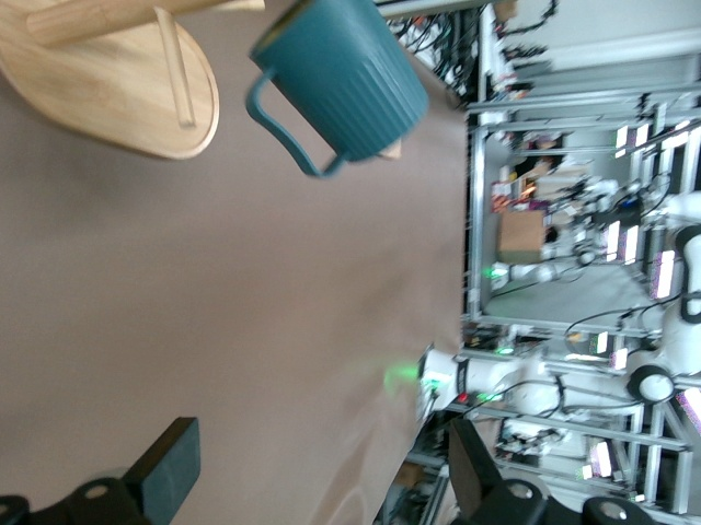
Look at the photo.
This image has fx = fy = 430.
Are my finger tips less than 10 centimetres off from the mug?
Answer:
No.
